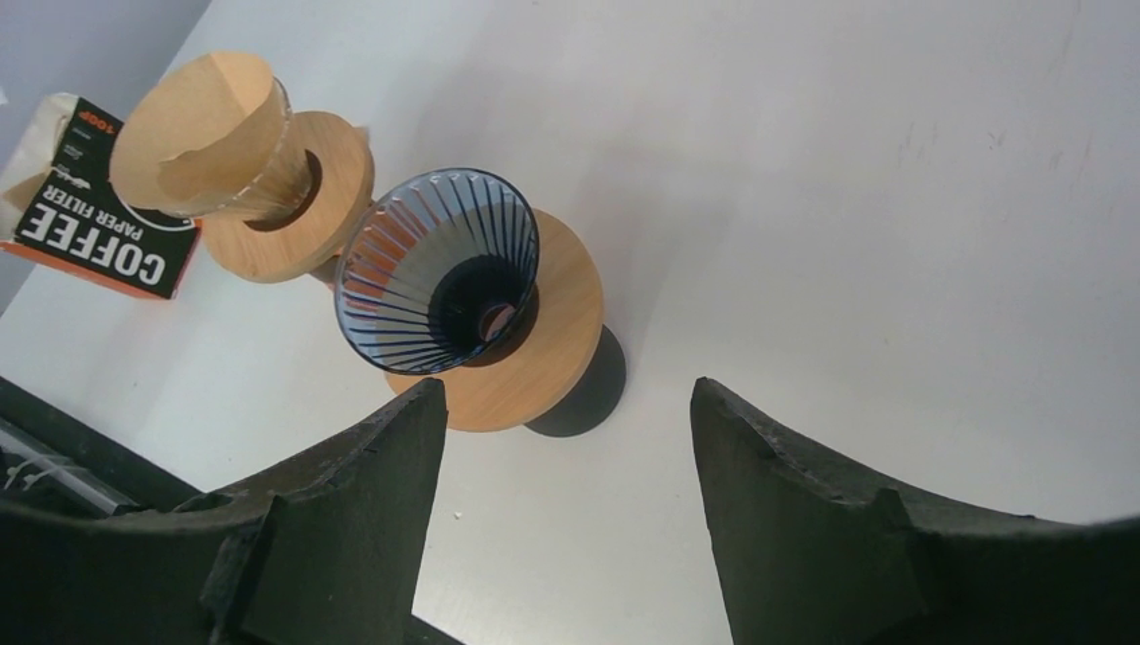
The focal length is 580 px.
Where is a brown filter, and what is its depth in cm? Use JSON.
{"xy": [207, 157], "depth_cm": 28.3}
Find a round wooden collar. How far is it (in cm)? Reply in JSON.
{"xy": [504, 393], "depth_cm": 27.3}
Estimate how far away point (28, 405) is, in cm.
55.9
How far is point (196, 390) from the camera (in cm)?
50.9
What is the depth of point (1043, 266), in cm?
35.9
